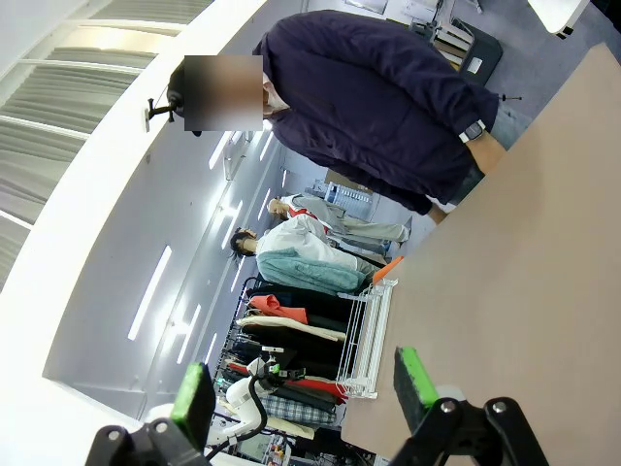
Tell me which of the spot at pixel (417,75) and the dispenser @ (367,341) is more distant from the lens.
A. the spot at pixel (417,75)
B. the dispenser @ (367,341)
B.
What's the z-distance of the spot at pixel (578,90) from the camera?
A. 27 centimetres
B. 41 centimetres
B.
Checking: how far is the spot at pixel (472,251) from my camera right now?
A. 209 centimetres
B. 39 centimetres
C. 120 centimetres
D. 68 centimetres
D.
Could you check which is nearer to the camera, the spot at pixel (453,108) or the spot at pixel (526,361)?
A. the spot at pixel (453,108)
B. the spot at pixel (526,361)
B.
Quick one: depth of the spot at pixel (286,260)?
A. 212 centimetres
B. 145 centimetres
A.
